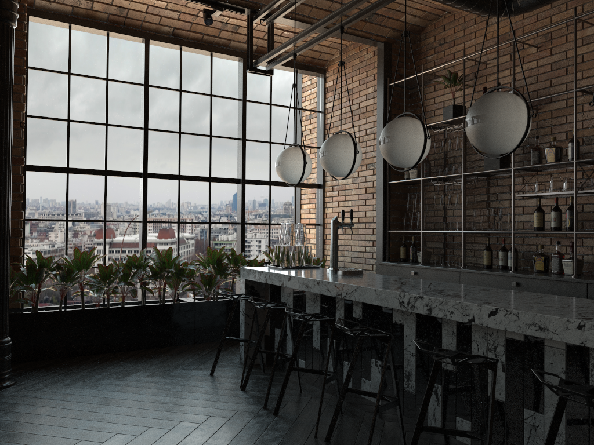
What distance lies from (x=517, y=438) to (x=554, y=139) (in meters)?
2.84

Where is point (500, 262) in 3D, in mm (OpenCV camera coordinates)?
(1926, 382, 4873)

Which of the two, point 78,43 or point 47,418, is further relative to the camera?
point 78,43

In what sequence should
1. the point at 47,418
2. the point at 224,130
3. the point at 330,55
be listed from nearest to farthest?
1. the point at 47,418
2. the point at 224,130
3. the point at 330,55

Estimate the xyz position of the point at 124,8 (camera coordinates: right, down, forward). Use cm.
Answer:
(-186, -231, 555)

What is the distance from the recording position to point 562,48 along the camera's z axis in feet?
15.1

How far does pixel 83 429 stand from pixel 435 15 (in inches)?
209

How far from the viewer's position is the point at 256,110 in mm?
6677

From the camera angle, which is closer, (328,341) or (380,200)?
(328,341)

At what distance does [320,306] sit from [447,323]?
1302 millimetres

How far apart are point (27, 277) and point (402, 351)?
142 inches

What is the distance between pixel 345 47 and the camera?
6775 millimetres

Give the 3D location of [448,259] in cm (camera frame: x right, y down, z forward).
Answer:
(157, 38, 533)

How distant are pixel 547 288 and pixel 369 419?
1.89 m

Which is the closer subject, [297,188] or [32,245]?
[32,245]

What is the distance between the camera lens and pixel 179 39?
20.0 feet

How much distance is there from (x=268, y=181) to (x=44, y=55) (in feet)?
9.50

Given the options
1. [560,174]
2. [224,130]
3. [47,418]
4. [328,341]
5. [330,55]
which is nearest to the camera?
[47,418]

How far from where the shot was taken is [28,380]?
166 inches

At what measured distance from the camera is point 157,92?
601 centimetres

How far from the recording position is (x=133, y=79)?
19.3 feet

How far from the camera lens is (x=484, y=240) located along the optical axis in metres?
5.21

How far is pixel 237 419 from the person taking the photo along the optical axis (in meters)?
3.39
